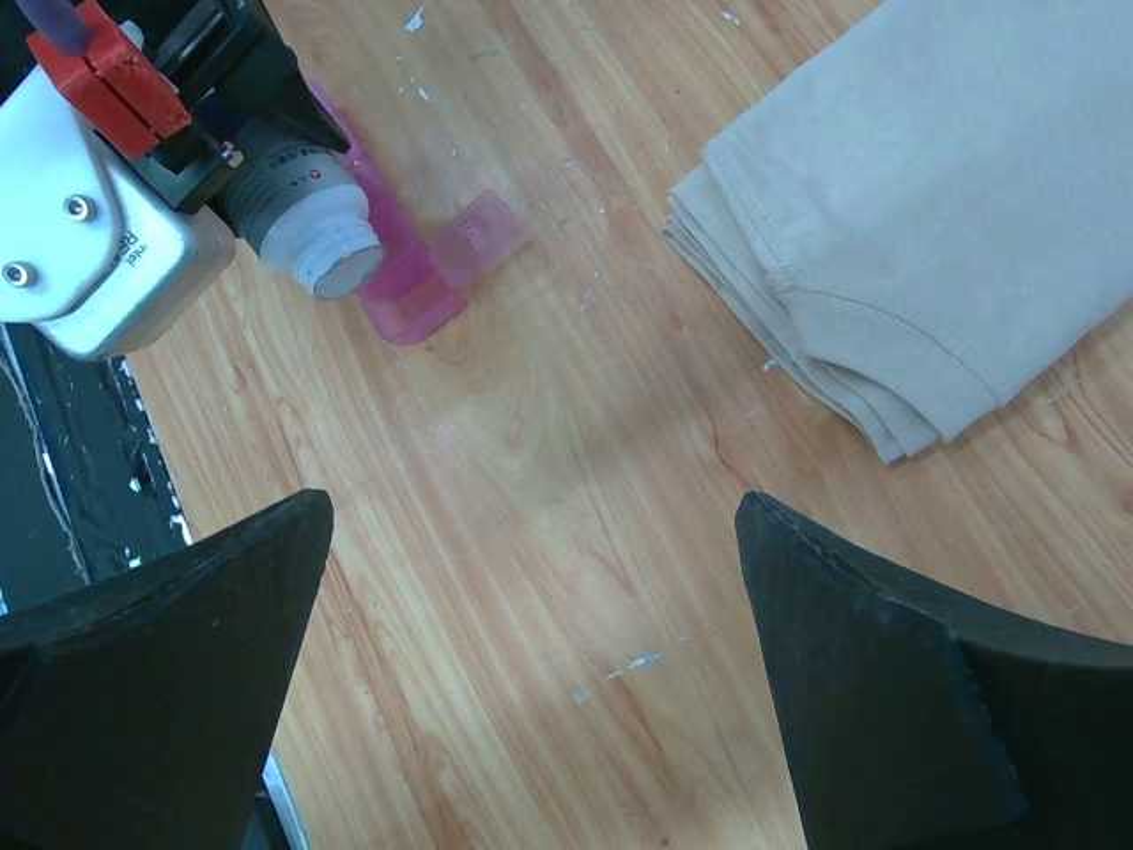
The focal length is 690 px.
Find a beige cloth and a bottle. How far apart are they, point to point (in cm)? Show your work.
Beige cloth: pixel (910, 220), depth ≈ 25.5 cm
Bottle: pixel (292, 202), depth ≈ 26.4 cm
Difference across the image ≈ 23.4 cm
Depth difference = 26.4 - 25.5 = 0.9 cm
Straight-line distance = √(difference across the image² + depth difference²) = √(23.4² + 0.9²) = 23.4 cm
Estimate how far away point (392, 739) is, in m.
0.31
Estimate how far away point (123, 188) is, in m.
0.14
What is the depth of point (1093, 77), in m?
0.25
